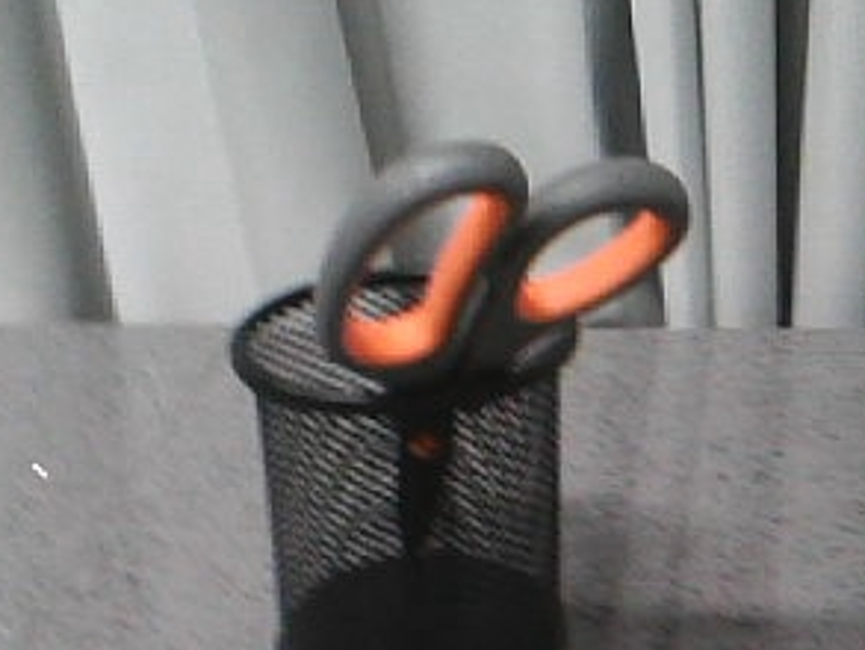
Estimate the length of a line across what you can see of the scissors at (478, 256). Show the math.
Physical span ≈ 7.6 cm
Endpoints: (320, 284), (686, 221)
Span in the image = √((686 - 320)² + (284 - 221)²) = 371 px
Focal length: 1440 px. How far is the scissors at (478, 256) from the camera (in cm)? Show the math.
Depth = focal length · physical span / span in the image = 1440 · 7.6 / 371 = 29.5 cm
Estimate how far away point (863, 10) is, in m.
0.565
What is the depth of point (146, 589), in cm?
43.7
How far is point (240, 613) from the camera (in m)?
0.423
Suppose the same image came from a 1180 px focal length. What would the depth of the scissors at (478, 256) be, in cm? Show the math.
Depth = focal length · physical span / span in the image = 1180 · 7.6 / 371 = 24.2 cm
